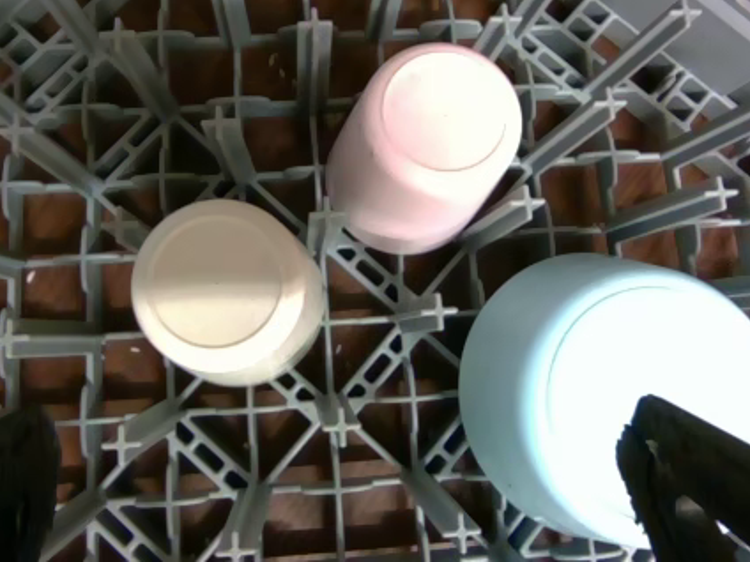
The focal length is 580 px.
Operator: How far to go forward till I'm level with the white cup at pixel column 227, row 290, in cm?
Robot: Approx. 9 cm
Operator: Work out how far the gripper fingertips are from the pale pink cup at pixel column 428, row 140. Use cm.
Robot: Approx. 13 cm
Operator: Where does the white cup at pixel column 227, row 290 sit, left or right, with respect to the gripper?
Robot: Left
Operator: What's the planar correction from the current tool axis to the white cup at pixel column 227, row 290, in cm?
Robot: 3 cm to the left / 2 cm down
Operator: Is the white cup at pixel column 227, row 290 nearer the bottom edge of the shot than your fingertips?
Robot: No
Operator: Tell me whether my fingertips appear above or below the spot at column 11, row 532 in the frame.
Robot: Above
